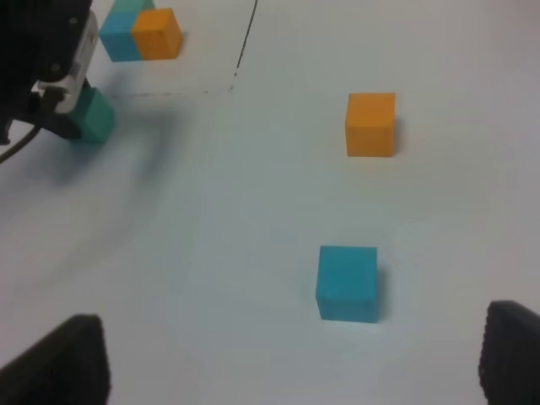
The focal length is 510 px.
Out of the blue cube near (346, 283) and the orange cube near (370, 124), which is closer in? blue cube
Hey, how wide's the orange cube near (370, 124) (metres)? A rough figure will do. 0.04
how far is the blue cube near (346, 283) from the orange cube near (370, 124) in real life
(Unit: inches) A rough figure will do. 6
